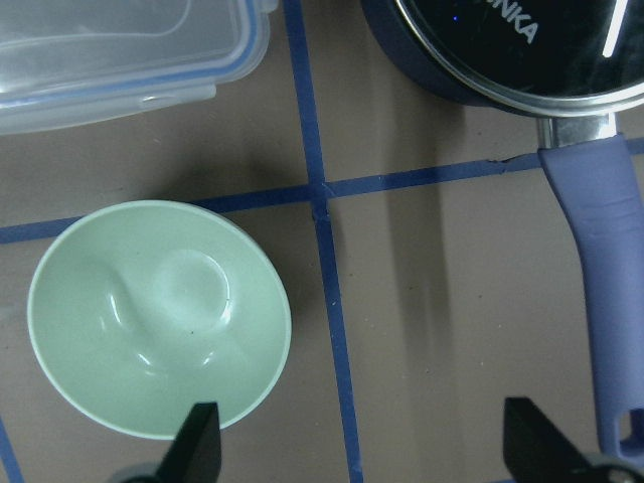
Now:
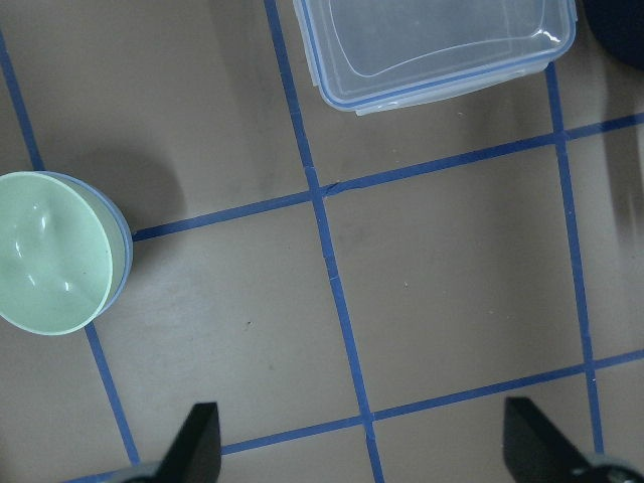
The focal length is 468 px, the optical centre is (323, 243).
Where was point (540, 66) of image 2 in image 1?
[202, 90]
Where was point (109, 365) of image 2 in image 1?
out of view
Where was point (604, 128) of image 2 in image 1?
[388, 183]
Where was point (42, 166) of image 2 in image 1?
out of view
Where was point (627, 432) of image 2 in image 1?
out of view
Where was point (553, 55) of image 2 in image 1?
[222, 73]
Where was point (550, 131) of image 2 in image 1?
[304, 181]
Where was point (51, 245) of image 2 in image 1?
out of view
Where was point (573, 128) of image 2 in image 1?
[339, 179]
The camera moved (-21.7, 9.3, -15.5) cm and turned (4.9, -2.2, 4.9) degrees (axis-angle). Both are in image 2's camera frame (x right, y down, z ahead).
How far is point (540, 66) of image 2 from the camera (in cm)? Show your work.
Same point in image 1: (202, 90)
Lens distortion: small
With the camera's turn undone = (202, 90) rotated by (-4.9, 2.2, -4.9) degrees = (213, 144)
Parallax in x = 213 - 540 = -327 px
Pixels from centre = 213 - 323 = -110 px
Depth = (focal length * move right - pixels from centre * move ahead) / parallax = (468 * (-21.7) - (-110) * (-15.5)) / (-327) = (-10155.6 - 1705) / (-327) = -11860.6 / (-327) = 36.3 cm
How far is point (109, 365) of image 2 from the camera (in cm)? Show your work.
Same point in image 1: out of view, so can't triangulate
Depth ~ 46.9 cm
